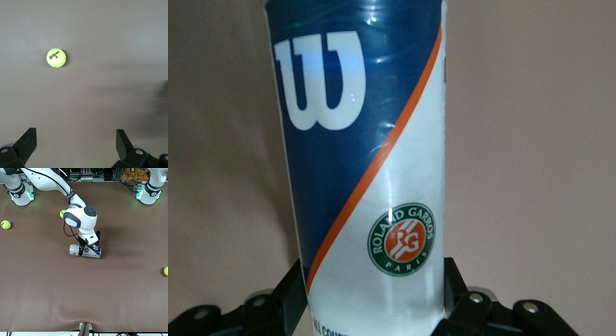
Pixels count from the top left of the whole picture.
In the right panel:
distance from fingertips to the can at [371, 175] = 91 mm
